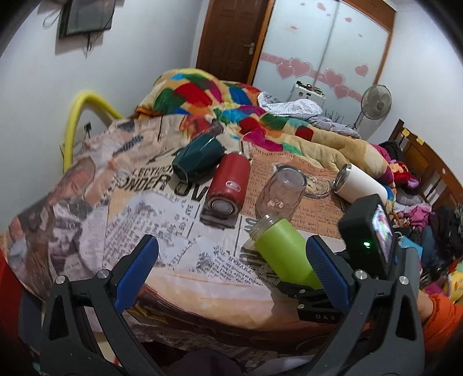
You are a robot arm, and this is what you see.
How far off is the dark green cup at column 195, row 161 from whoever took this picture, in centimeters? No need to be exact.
Looks like 30 cm.
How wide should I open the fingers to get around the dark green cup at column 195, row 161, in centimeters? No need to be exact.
Around 6 cm, I'd say.
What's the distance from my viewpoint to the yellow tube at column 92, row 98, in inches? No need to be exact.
Roughly 32 in.
